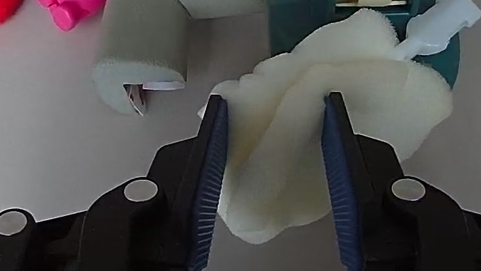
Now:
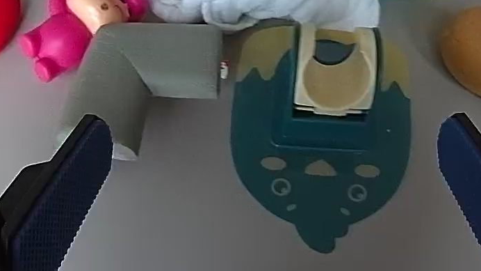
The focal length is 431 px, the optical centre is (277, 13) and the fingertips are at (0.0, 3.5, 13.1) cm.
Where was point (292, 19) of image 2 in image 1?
out of view
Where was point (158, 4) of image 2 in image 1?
out of view
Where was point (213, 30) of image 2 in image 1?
out of view
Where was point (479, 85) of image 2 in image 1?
out of view
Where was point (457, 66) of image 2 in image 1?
out of view
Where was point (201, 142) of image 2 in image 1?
[248, 62]
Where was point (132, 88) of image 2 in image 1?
[170, 14]
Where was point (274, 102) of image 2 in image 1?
[313, 9]
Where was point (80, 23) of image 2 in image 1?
out of view
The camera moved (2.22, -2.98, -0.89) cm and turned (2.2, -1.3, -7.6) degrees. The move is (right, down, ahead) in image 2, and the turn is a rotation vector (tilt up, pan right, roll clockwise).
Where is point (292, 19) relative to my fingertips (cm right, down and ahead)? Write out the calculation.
Same point in image 1: out of view, so can't triangulate
Depth by eye ≈ 20.9 cm
Right of the camera = (x - centre x) × depth / focal length = (292 - 277) × 20.9 / 431 = 0.7 cm
Down from the camera = (y - centre y) × depth / focal length = (19 - 13) × 20.9 / 431 = 0.3 cm
From the fingertips = (right, down, depth) - fingertips = (0.7, 0.3, 20.9) - (0.0, 3.5, 13.1) = (0.7, -3.2, 7.8) cm
Would closing now pinch that exact spot? no
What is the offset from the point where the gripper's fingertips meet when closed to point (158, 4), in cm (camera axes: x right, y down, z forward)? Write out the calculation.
Same point in image 1: out of view, so can't triangulate
Depth by eye ≈ 20.0 cm
Right of the camera ≈ -5.7 cm
Down from the camera ≈ -0.4 cm
From the fingertips = (right, down, depth) - fingertips = (-5.7, -0.4, 20.0) - (0.0, 3.5, 13.1) = (-5.7, -3.9, 6.9) cm
Would closing now pinch that exact spot? no
